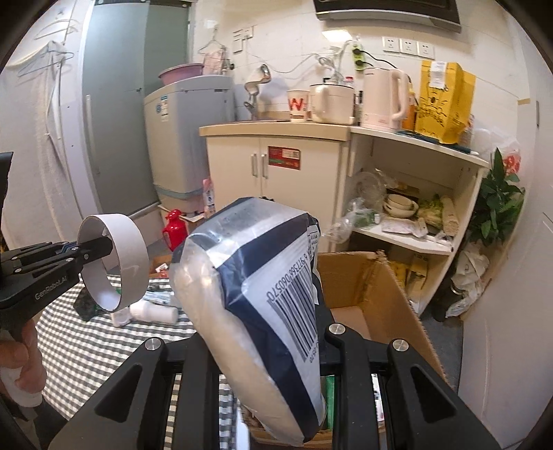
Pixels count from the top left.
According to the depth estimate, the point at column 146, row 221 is 136.2 centimetres from the camera.
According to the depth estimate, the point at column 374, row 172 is 73.5 centimetres from the camera.
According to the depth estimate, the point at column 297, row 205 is 84.3 centimetres from the camera.
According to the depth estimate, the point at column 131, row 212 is 125.5 centimetres from the camera.
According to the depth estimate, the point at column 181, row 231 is 111.7 centimetres from the camera.
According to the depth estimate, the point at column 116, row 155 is 102.8 centimetres from the camera.
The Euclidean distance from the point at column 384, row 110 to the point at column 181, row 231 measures 112.4 centimetres.
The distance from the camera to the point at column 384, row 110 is 57.0 centimetres.
